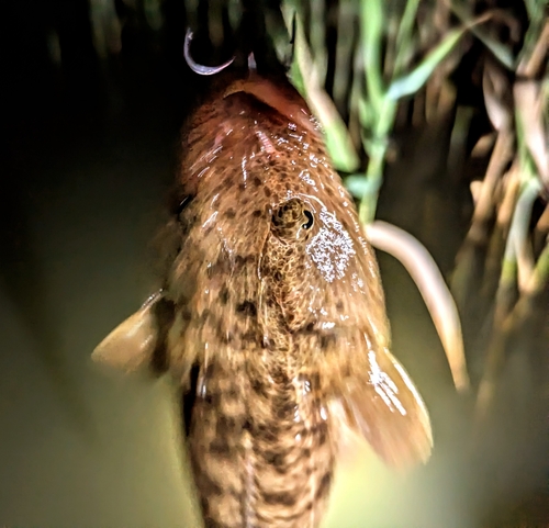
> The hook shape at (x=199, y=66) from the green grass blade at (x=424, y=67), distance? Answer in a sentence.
In the real scene, the hook shape at (x=199, y=66) and the green grass blade at (x=424, y=67) are separated by 61 millimeters, point to point.
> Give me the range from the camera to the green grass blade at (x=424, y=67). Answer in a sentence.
Looking through the camera, the green grass blade at (x=424, y=67) is about 218 millimeters away.
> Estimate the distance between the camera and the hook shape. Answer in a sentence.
The hook shape has a depth from the camera of 203 millimeters.
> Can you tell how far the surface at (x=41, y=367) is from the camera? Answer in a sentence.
In this image, the depth of the surface at (x=41, y=367) is roughly 204 millimeters.
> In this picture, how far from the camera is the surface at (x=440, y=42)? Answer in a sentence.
The surface at (x=440, y=42) appears at a camera distance of 218 millimeters.
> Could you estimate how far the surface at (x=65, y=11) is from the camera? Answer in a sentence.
From where the picture was taken, the surface at (x=65, y=11) is about 196 millimeters away.
